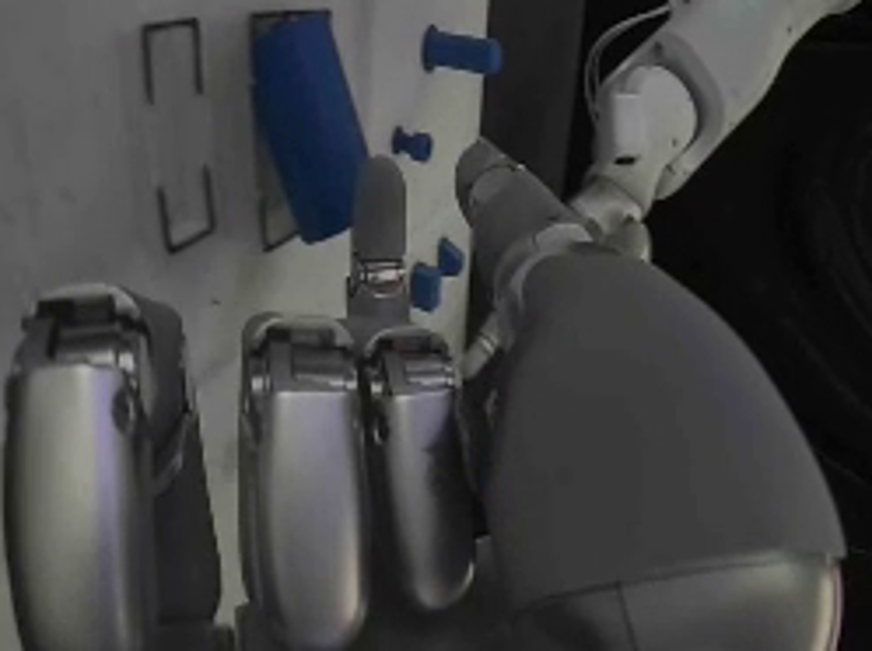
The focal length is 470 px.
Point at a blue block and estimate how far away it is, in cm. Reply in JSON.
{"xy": [299, 120], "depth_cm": 14.2}
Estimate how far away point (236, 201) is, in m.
0.144
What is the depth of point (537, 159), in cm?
56.2
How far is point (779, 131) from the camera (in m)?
0.957
